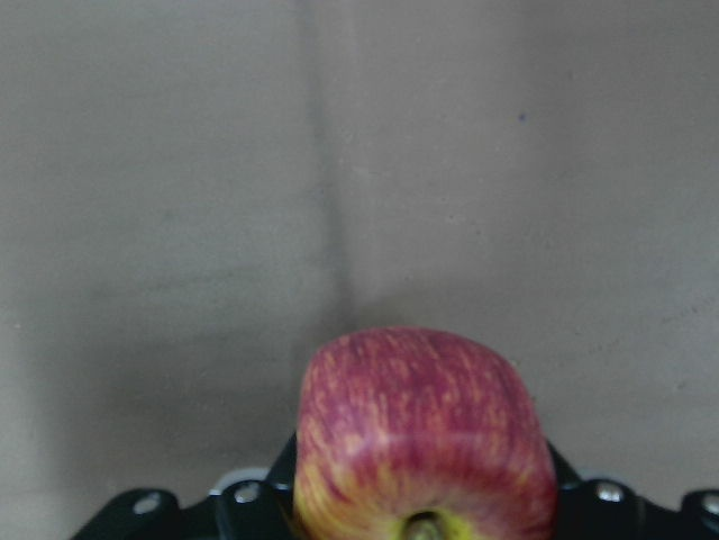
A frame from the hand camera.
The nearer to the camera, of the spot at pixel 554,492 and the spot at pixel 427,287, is the spot at pixel 554,492.
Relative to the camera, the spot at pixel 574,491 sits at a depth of 0.107 metres.
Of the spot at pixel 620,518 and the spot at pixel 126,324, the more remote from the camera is the spot at pixel 126,324.
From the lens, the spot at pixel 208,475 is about 0.180 metres away.
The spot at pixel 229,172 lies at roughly 0.167 metres from the camera.
